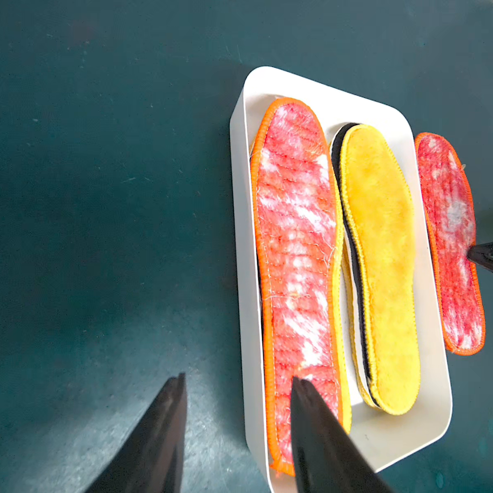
- gripper advance to level with the shallow white plastic tray seen at 385,437: 7 cm.
- tool-frame planar TCP move to the shallow white plastic tray seen at 385,437: Right 11 cm, then down 14 cm.
- camera depth of the red white-speckled fabric insole seen at 443,180: 32 cm.
- alignment offset from the tool axis to the red white-speckled fabric insole seen at 443,180: Right 24 cm, then up 0 cm.
